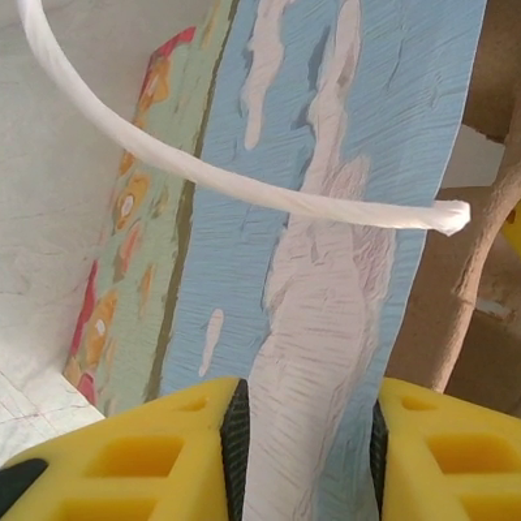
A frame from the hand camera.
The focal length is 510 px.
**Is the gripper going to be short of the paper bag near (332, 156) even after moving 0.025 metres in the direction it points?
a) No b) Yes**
b) Yes

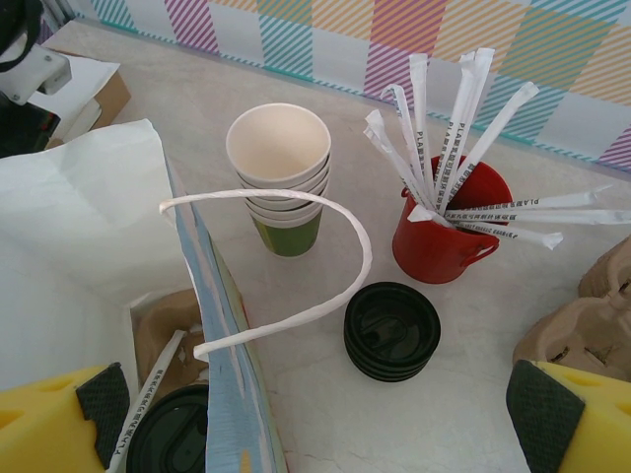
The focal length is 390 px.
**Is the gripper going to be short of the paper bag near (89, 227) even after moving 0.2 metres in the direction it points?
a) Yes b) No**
b) No

